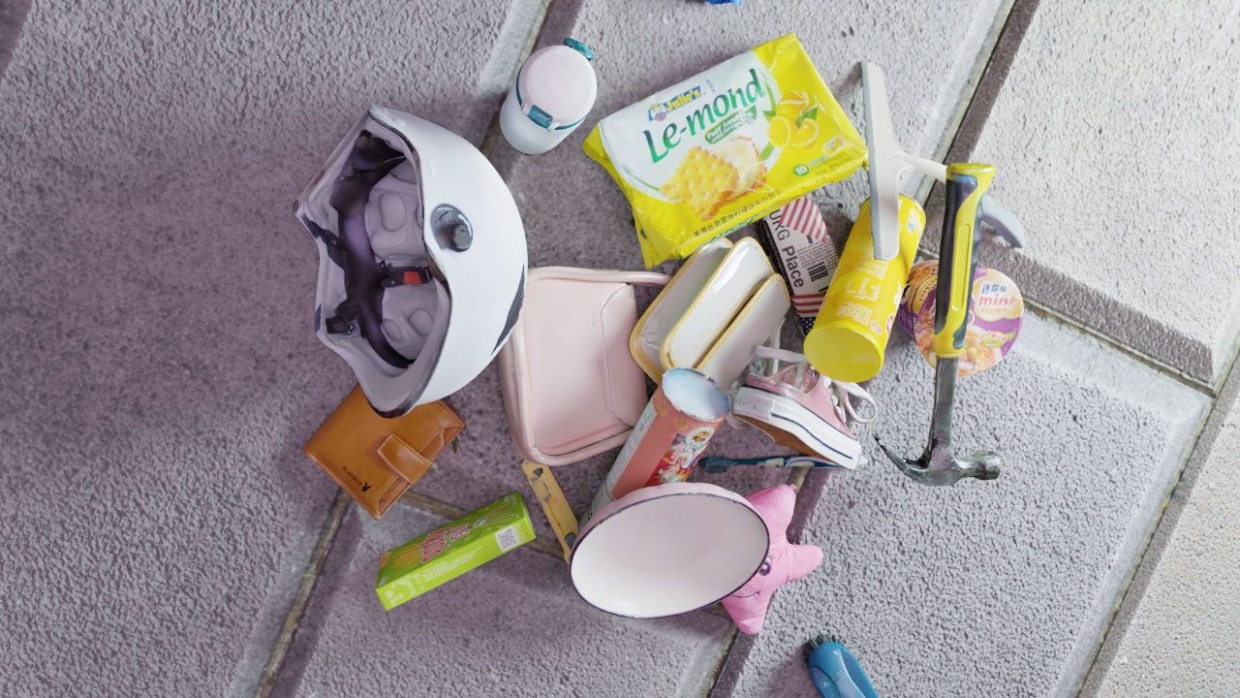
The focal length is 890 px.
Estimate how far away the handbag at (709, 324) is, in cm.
89.1
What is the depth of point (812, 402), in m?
0.827
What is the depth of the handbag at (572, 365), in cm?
88.9
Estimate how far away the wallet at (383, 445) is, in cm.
86.5
